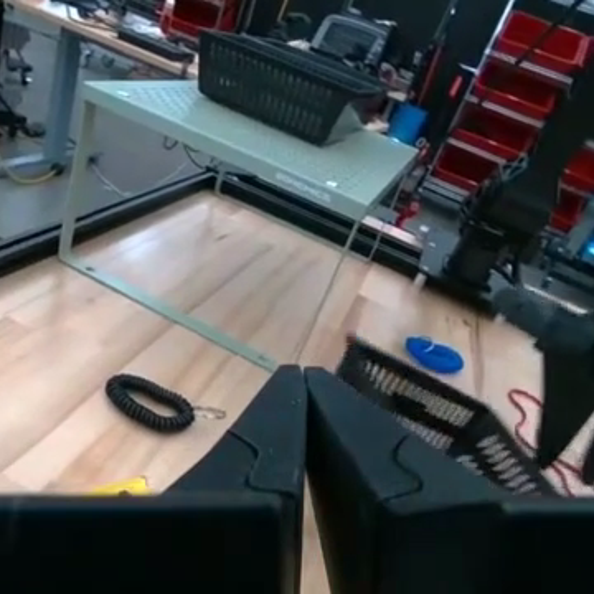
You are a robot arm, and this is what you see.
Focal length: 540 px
How much does the black coil measure along its longest side? Roughly is fine.
Roughly 0.06 meters

